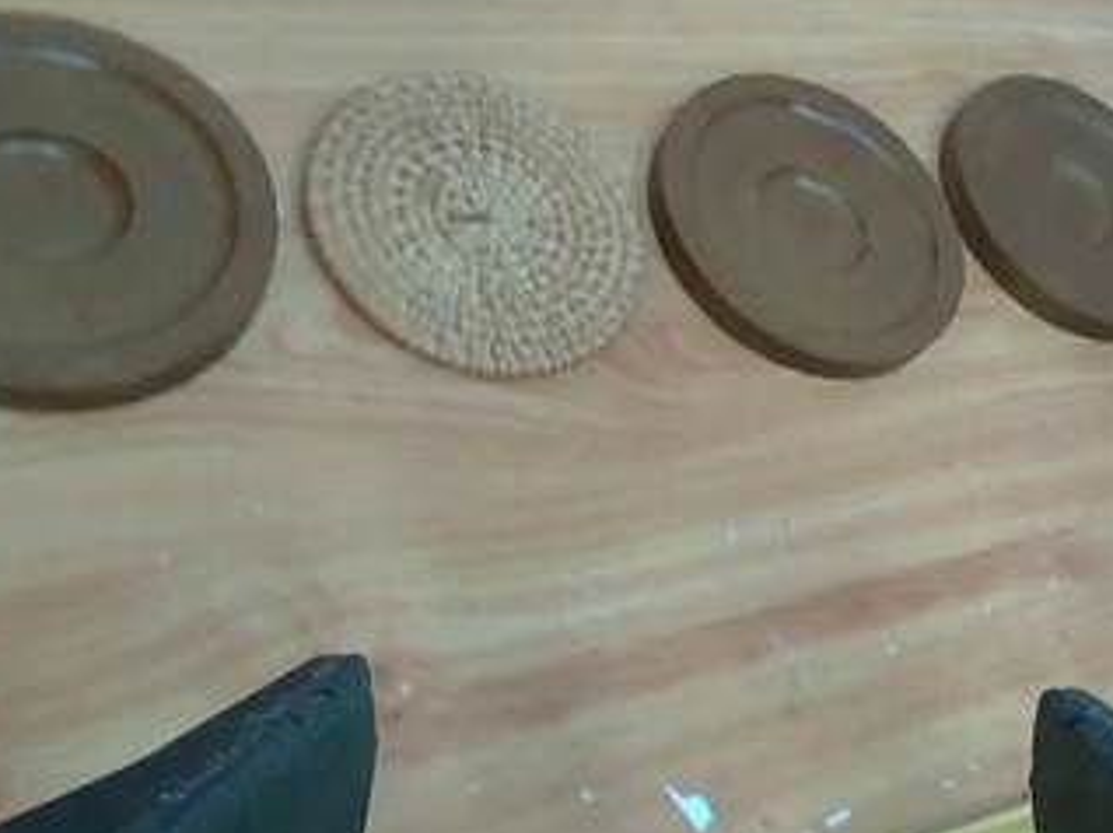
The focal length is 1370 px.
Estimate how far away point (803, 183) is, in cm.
44.4
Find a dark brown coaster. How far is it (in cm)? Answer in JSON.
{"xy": [1069, 201], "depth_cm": 49.8}
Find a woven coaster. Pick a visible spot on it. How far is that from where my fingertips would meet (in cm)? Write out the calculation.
Where the fingertips would meet: at (697, 701), depth ≈ 14.9 cm
Woven coaster: at (467, 218), depth ≈ 38.3 cm
Forward = object depth - fingertip depth = 38.3 - 14.9 = 23.4 cm
Right of the fingertips ≈ -6.6 cm
Down from the fingertips ≈ -10.6 cm
Distance = sqrt(forward^2 + right^2 + down^2) = sqrt(23.4^2 + (-6.6)^2 + (-10.6)^2) = 26.5 cm
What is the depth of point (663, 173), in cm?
41.5
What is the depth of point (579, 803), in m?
0.333
